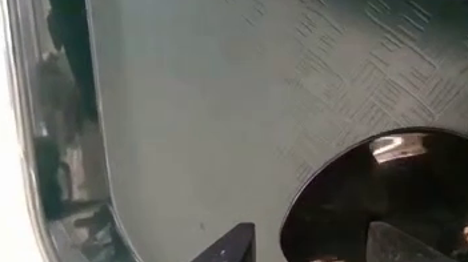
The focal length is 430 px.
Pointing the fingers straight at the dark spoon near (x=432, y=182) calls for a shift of 3.1 cm to the right and 1.4 cm up.
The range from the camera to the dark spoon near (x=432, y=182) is 11.3 cm.
